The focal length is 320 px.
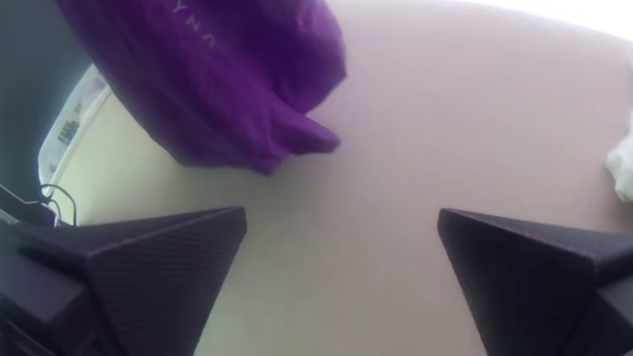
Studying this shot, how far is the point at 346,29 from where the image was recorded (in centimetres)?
45.6

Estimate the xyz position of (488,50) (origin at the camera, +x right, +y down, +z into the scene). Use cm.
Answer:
(22.9, -16.6, 35.1)

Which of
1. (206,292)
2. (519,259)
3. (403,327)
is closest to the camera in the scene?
(519,259)

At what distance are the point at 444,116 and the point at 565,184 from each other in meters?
0.16

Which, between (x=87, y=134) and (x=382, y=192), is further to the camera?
(x=87, y=134)

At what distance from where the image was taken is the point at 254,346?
31.2 cm

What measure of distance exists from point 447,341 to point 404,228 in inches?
4.92

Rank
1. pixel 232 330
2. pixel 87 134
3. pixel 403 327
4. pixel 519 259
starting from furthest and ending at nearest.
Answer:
1. pixel 87 134
2. pixel 232 330
3. pixel 403 327
4. pixel 519 259

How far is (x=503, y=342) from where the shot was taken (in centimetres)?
6.6

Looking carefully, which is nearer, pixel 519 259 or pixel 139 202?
pixel 519 259

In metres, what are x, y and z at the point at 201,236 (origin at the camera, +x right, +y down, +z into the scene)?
(-0.032, 0.017, 0.084)

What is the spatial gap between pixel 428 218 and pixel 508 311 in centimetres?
24.6

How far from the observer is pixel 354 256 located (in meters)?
0.32

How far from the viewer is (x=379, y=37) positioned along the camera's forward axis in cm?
42.6

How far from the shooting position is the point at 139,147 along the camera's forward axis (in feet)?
1.73

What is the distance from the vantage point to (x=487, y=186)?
29.0cm

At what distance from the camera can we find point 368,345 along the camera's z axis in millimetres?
274

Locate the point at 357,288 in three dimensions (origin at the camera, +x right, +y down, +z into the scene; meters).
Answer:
(0.039, 0.112, 0.301)

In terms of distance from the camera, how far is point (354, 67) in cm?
41.6

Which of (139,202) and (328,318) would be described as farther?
(139,202)

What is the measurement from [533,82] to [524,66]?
29 mm

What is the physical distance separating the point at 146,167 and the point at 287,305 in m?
0.35

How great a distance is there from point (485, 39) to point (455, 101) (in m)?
0.12
